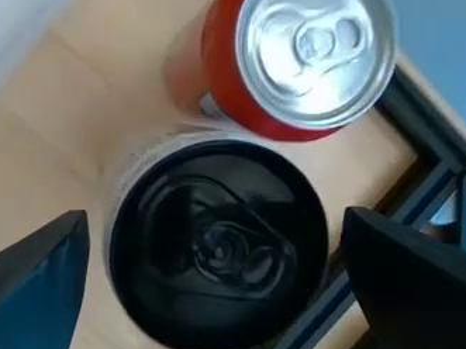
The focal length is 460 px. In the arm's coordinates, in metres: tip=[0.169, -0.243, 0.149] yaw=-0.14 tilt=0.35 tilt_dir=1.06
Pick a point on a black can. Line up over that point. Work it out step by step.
Black can: at (217, 244)
Going straight down, the gripper lands at: (207, 231)
Error right in the picture ≈ 0.003 m
Error up in the picture ≈ -0.004 m
Picture right, in the arm's axes = (cos(yaw), sin(yaw)) = (cos(-0.14), sin(-0.14)) = (0.990, -0.140)
Picture up, in the arm's axes = (-sin(yaw), cos(yaw)) = (0.140, 0.990)
Move = error right · picture right + error up · picture up = 0.003 · (0.990, -0.140) + (-0.004) · (0.140, 0.990) = (0.002, -0.004) m
New position = tip + move = (0.169, -0.243) + (0.002, -0.004) = (0.171, -0.247) m
Distance to move = √(0.002² + (-0.004)²) = 0.004 m
Lined up to begin with (within 0.02 m)? 0.004 < 0.02, so yes
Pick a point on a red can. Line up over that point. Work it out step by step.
Red can: at (299, 40)
Going straight down, the gripper lands at: (207, 231)
Error right in the picture ≈ 0.034 m
Error up in the picture ≈ 0.054 m
Picture right, in the arm's axes = (cos(yaw), sin(yaw)) = (cos(-0.14), sin(-0.14)) = (0.990, -0.140)
Picture up, in the arm's axes = (-sin(yaw), cos(yaw)) = (0.140, 0.990)
Move = error right · picture right + error up · picture up = 0.034 · (0.990, -0.140) + 0.054 · (0.140, 0.990) = (0.041, 0.049) m
New position = tip + move = (0.169, -0.243) + (0.041, 0.049) = (0.210, -0.194) m
Distance to move = √(0.041² + 0.049²) = 0.064 m
Lined up to begin with (within 0.02 m)? 0.064 ≥ 0.02, so no
